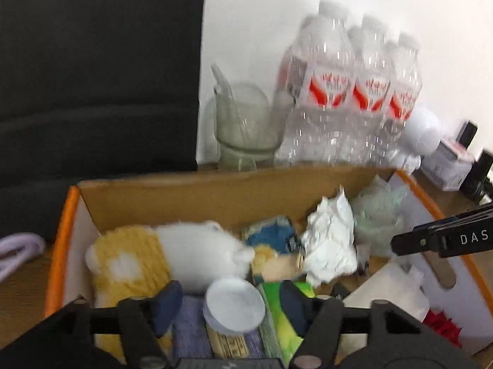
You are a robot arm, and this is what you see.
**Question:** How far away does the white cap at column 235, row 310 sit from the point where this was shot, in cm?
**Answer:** 16.8 cm

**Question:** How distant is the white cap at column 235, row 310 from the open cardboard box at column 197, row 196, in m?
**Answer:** 0.097 m

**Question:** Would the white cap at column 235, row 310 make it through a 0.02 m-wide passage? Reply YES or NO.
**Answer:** NO

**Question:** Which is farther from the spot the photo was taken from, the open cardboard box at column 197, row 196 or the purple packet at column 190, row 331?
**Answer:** the open cardboard box

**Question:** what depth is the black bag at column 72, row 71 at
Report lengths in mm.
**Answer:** 135 mm

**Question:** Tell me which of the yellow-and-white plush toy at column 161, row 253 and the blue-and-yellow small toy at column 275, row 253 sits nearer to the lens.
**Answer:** the yellow-and-white plush toy

